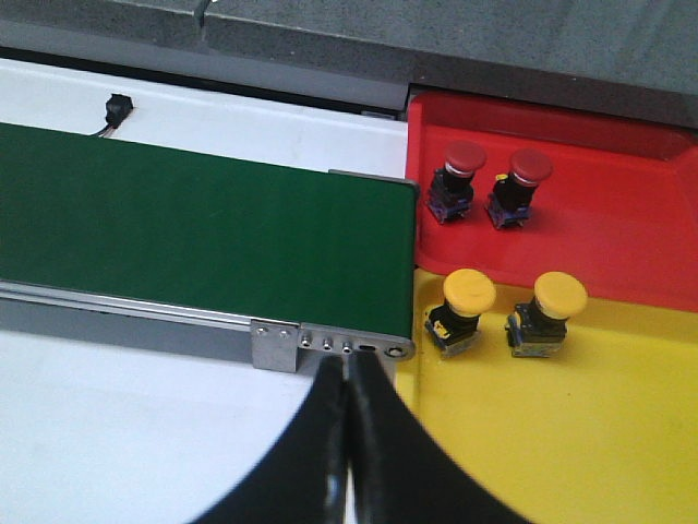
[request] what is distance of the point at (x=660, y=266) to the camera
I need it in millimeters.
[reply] 511 mm
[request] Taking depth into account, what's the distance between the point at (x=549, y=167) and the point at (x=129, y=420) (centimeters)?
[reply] 39.1 cm
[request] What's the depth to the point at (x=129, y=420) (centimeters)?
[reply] 37.9 cm
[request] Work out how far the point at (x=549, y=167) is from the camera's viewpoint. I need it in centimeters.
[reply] 47.0 cm
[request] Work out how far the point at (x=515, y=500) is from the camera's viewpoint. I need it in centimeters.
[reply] 36.8 cm
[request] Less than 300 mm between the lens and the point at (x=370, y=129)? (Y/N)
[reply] N
